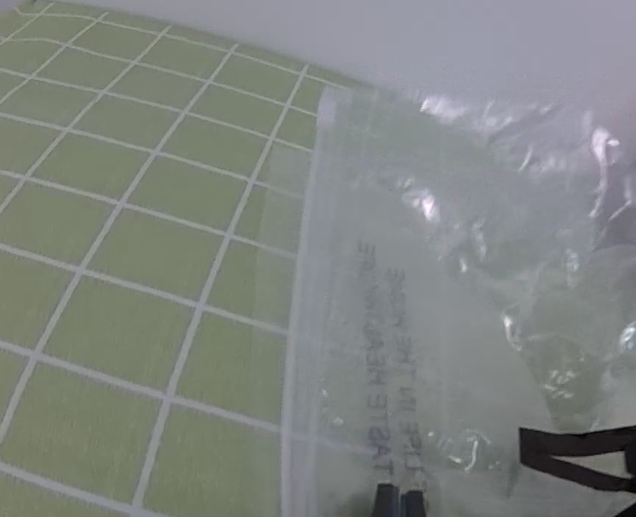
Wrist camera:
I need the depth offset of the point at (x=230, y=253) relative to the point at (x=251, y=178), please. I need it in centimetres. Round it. about -4 cm
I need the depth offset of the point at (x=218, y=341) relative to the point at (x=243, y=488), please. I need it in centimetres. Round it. about 4 cm
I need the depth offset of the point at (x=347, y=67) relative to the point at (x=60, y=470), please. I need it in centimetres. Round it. about 23 cm
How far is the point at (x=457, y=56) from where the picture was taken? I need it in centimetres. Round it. about 35 cm
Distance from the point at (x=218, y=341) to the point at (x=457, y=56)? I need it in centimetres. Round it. about 26 cm
